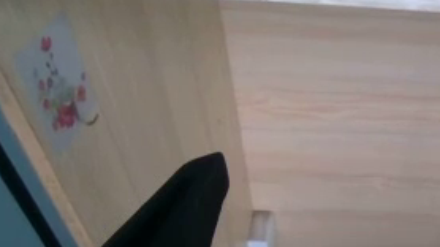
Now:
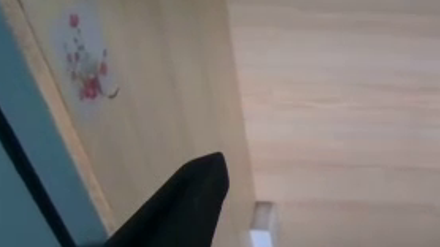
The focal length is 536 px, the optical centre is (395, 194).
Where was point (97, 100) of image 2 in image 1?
[74, 128]
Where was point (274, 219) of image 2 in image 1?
[272, 228]
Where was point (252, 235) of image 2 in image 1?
[249, 245]
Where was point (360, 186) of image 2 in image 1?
[360, 195]
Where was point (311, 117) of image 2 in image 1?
[309, 127]
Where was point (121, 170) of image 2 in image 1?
[103, 198]
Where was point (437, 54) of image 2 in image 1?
out of view
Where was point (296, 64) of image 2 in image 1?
[294, 72]
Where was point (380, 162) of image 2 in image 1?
[381, 172]
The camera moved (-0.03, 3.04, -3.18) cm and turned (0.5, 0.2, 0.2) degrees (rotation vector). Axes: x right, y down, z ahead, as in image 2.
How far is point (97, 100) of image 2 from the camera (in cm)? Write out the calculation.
Match in image 1: (74, 128)
Lens distortion: small
Without the rotation = (74, 128) rotated by (-0.5, -0.2, -0.2) degrees = (72, 134)
Parallax in y = 134 − 100 = 34 px
Pixels from centre = 134 − 194 = -60 px
Depth = (focal length × move down − pixels from centre × move ahead) / parallax = (536 × 3.04 − (-60) × (-3.18)) / 34 = (1629.44 − 190.8) / 34 = 1438.64 / 34 = 42.3 cm
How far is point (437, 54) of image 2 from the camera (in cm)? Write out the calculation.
Match in image 1: out of view, so can't triangulate
Depth ≈ 89.3 cm
